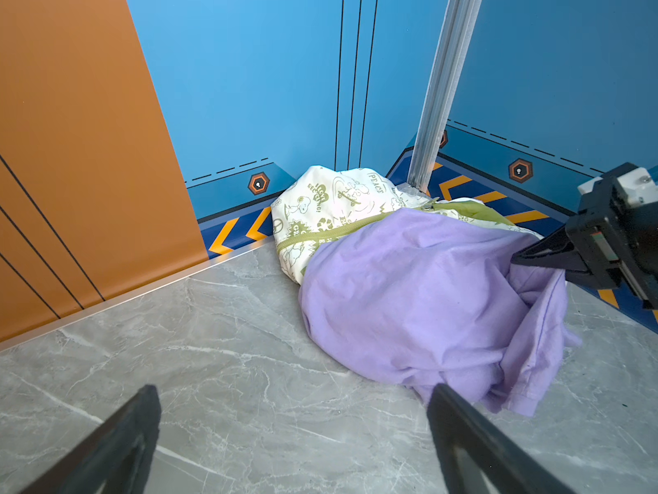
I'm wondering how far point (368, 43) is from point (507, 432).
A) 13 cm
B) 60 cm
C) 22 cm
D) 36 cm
B) 60 cm
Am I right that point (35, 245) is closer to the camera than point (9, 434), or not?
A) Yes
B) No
B) No
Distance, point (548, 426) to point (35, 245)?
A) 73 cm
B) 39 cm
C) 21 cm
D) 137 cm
A) 73 cm
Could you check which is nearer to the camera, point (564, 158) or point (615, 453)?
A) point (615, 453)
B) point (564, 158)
A) point (615, 453)
